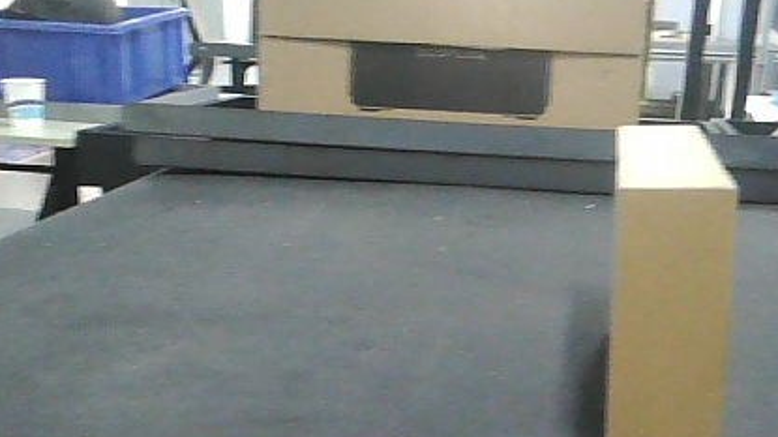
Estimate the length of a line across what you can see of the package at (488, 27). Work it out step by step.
Real size ≈ 49.7 cm
Endpoints: (259, 17), (645, 35)
Apparent size = √((645 − 259)² + (35 − 17)²) = 386 px
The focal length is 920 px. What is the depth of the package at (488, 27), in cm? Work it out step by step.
Depth = focal length × real size / apparent size = 920 × 49.7 / 386 = 118.5 cm
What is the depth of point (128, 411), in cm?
51.4
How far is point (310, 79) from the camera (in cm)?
123.5
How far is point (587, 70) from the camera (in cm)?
116.8
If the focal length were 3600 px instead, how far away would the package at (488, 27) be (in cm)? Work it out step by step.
Depth = focal length × real size / apparent size = 3600 × 49.7 / 386 = 463.5 cm
